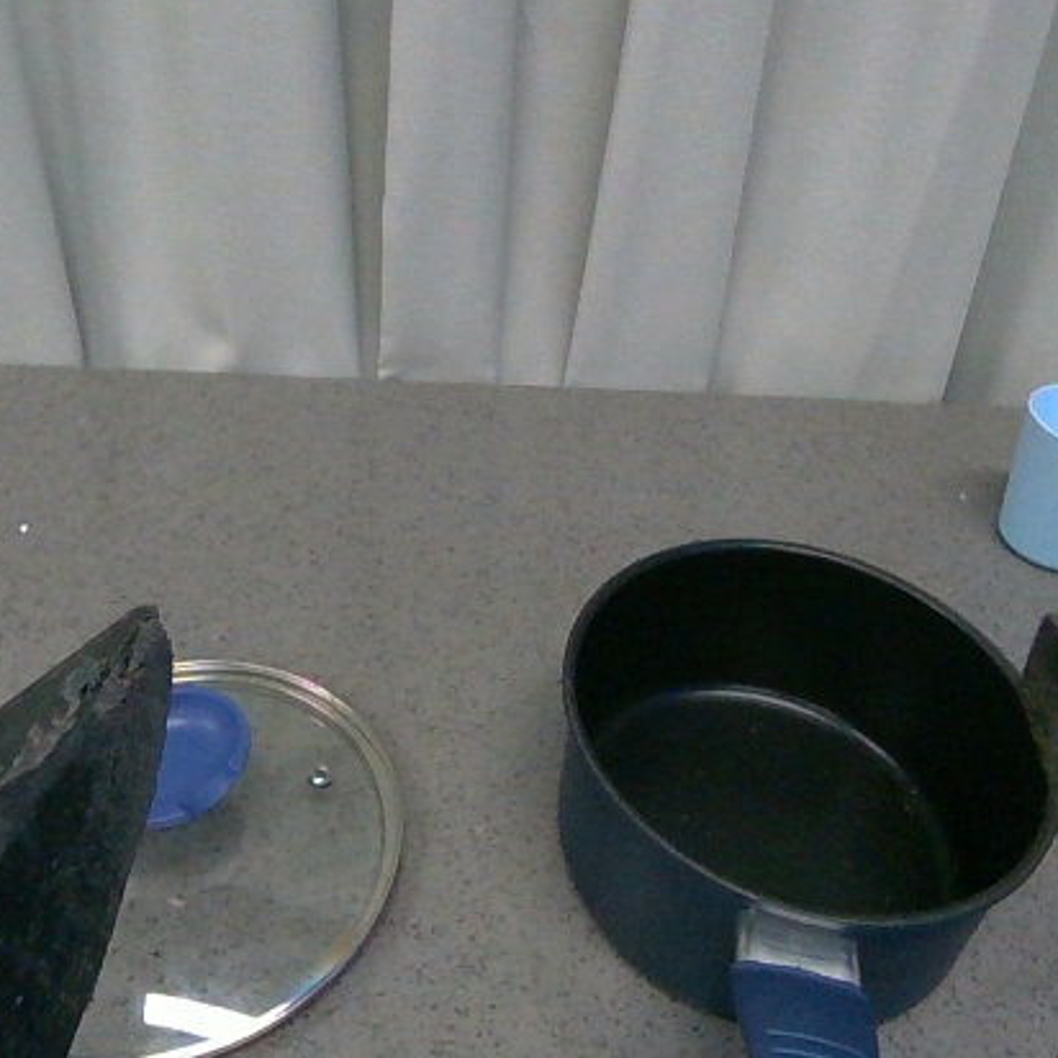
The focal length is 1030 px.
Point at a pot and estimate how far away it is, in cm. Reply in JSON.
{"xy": [807, 789], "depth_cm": 42.3}
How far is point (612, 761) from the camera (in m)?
0.427
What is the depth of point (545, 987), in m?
0.352
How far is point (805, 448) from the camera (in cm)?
65.8
